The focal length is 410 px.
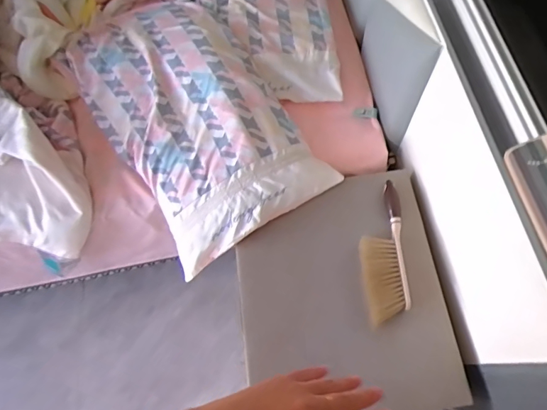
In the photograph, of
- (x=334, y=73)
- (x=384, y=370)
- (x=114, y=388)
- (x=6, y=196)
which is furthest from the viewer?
(x=114, y=388)

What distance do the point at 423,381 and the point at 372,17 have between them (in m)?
0.71

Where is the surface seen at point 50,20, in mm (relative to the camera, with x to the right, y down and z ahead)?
(-455, -377, 856)

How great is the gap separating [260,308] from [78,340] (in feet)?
1.97

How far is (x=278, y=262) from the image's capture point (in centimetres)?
78.9

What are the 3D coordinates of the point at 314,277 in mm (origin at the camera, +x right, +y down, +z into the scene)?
(79, 136, 783)

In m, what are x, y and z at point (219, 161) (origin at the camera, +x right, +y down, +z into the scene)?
(-0.108, -0.089, 0.839)

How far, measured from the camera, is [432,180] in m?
0.92

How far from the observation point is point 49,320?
42.86 inches

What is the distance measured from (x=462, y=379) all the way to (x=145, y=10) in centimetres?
98.4

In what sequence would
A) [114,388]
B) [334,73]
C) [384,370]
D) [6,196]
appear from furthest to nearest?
[114,388] > [334,73] > [6,196] > [384,370]

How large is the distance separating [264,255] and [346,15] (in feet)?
2.09

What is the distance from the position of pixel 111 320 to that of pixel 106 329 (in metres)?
0.02

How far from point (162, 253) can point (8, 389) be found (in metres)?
0.47

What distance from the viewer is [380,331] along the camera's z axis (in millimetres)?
745

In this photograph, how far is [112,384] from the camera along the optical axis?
110.6 centimetres

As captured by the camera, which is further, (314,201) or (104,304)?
(104,304)

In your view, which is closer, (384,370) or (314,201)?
(384,370)

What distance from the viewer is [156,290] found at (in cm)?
116.4

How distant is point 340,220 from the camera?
0.81m

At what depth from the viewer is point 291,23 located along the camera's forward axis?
0.90 metres

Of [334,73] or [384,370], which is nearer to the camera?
[384,370]

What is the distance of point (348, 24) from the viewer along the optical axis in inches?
39.17
